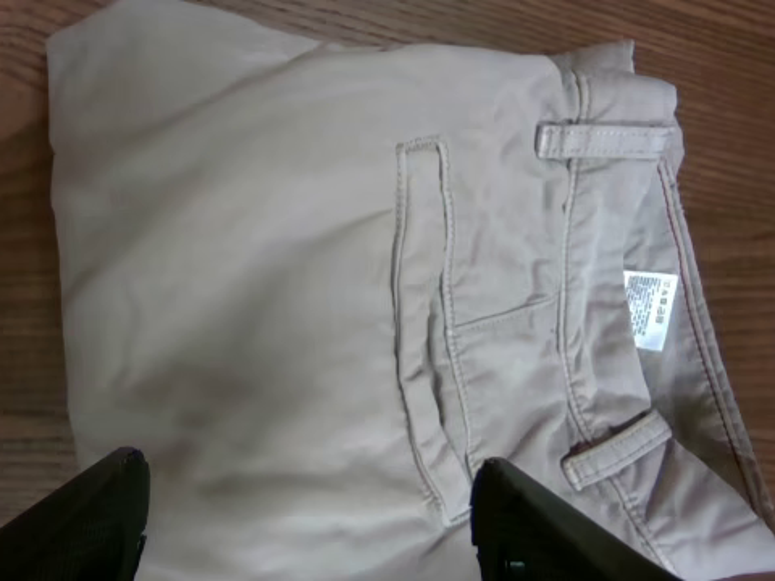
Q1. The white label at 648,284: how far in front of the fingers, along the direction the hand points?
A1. 14.4 cm

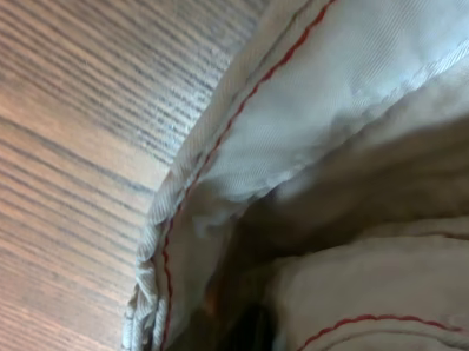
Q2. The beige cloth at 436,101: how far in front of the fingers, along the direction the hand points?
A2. 2.6 cm

